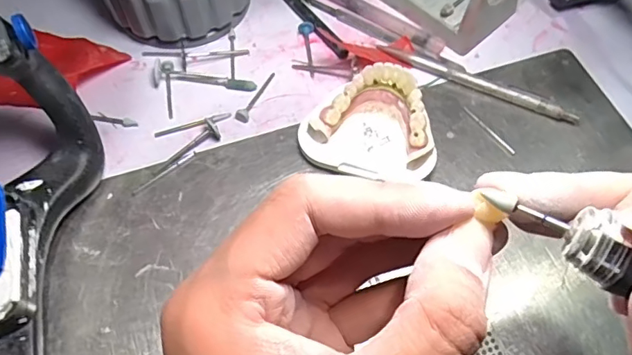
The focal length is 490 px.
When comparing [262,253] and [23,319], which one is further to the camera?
[23,319]

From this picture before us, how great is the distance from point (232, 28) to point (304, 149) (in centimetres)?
11.9

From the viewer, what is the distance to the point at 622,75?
34.1 centimetres

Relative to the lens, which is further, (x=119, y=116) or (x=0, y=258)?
(x=119, y=116)

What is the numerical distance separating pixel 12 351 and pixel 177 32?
0.211m

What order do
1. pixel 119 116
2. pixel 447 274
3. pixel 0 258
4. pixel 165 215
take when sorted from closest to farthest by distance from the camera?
pixel 447 274 < pixel 0 258 < pixel 165 215 < pixel 119 116

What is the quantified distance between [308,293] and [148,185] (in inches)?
6.76

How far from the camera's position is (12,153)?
0.306 metres

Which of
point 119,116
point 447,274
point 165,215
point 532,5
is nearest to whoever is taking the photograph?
point 447,274

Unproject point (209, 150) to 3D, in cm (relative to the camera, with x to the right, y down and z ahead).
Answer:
(-6.7, -1.7, 30.8)

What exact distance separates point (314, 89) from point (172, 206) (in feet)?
0.398

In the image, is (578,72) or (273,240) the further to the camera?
(578,72)

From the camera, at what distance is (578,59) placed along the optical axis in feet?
1.134

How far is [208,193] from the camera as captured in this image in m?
0.292

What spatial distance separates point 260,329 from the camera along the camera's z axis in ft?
0.397

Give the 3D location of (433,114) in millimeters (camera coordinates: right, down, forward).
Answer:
(77, -41, 322)

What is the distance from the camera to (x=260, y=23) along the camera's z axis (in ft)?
1.175

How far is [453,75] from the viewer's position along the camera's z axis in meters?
0.331

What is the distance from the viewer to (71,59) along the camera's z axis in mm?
328

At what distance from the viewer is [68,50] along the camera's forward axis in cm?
33.5

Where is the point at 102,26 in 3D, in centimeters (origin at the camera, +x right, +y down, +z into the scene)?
(-15.4, -10.9, 35.6)

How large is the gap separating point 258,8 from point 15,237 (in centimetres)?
22.5

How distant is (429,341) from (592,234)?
46 millimetres
